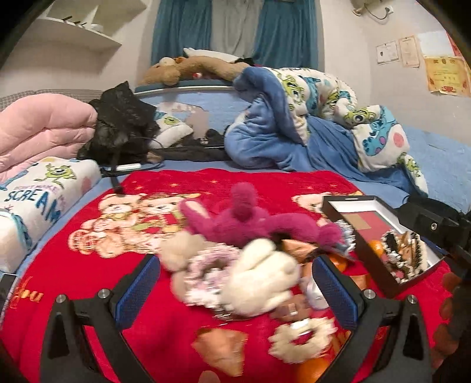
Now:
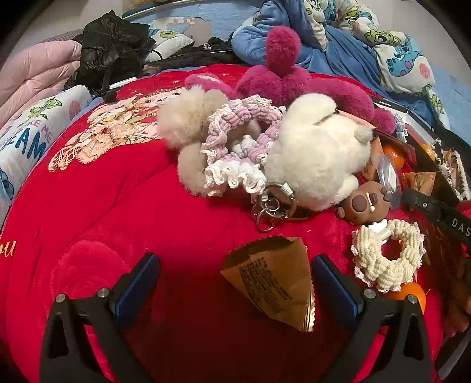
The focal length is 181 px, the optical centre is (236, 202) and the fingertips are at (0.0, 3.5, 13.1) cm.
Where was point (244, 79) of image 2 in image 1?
[218, 223]
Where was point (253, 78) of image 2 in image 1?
[222, 225]
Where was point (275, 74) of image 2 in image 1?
[238, 221]
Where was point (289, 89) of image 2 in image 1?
[246, 232]
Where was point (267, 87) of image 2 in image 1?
[232, 230]
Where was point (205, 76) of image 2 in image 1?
[195, 202]
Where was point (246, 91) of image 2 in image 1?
[218, 232]
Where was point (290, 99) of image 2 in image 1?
[246, 239]
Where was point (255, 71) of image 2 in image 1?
[224, 218]
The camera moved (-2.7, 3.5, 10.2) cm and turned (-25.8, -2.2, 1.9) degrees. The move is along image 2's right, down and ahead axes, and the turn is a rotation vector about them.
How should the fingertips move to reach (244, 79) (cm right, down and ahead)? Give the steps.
Match in image 1: (218, 223)
Lens distortion: too large to triangulate
Estimated depth ≈ 14.8 cm
Right of the camera ≈ 0.8 cm
Down from the camera ≈ -12.1 cm
Offset = (right, down, depth) − fingertips = (0.8, -12.1, 14.8) − (0.0, 3.5, 13.1) = (0.8, -15.6, 1.7) cm
Between the fingers? no
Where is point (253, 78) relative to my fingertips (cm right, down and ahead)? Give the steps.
Match in image 1: (222, 225)
Lens distortion: too large to triangulate
Estimated depth ≈ 14.2 cm
Right of the camera ≈ 1.7 cm
Down from the camera ≈ -11.7 cm
Offset = (right, down, depth) − fingertips = (1.7, -11.7, 14.2) − (0.0, 3.5, 13.1) = (1.7, -15.2, 1.1) cm
Between the fingers? no
